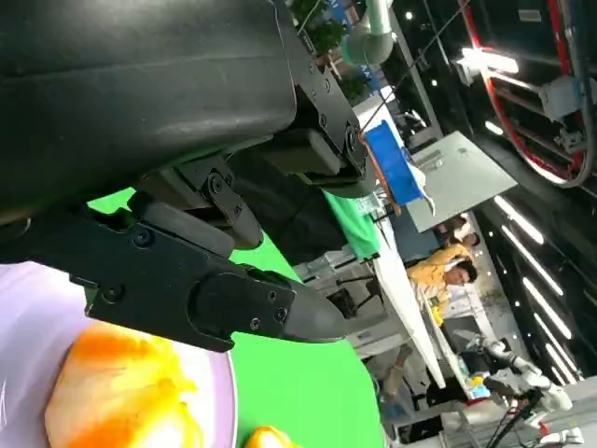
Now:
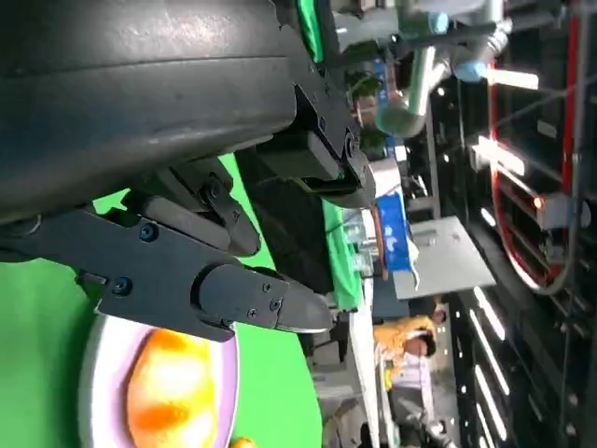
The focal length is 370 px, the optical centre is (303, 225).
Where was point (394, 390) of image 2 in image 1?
[446, 324]
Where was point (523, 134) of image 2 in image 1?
[507, 31]
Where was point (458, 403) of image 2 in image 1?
[516, 318]
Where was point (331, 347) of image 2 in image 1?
[373, 302]
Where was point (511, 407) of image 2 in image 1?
[569, 306]
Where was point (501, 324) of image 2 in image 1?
[537, 229]
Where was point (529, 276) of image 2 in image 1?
[552, 174]
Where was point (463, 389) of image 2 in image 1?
[516, 304]
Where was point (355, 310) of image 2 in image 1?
[377, 255]
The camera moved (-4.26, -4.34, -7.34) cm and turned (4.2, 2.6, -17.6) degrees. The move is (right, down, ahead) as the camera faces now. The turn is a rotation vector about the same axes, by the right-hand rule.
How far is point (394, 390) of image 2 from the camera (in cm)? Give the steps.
Same point in image 1: (446, 324)
Lens distortion: small
Corrected for the turn = (446, 324) rotated by (-4.2, -2.6, 17.6) degrees = (390, 389)
Disparity in x = 390 − 394 = -4 px, too small to triangulate
Depth by eye ≈ 249.1 cm
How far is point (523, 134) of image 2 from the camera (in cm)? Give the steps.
Same point in image 1: (507, 31)
Lens distortion: small
Corrected for the turn = (507, 31) rotated by (-4.2, -2.6, 17.6) degrees = (523, 132)
Disparity in y = 132 − 134 = -2 px, too small to triangulate
Depth by eye ≈ 535.4 cm
